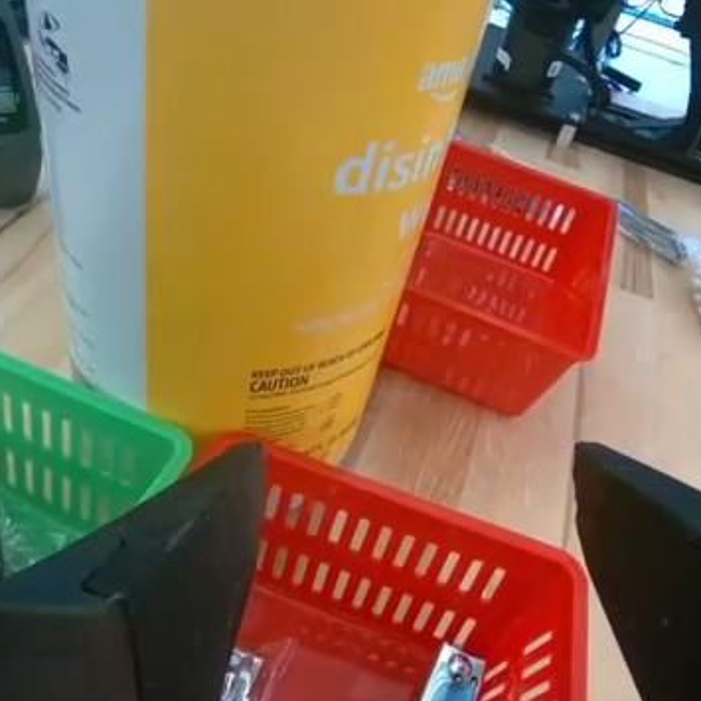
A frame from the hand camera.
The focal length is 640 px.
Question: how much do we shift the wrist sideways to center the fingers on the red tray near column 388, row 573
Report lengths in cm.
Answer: left 0.5

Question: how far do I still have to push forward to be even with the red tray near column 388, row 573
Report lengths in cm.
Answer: 7.0

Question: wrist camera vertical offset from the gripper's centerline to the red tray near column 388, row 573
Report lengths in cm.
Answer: down 7.7

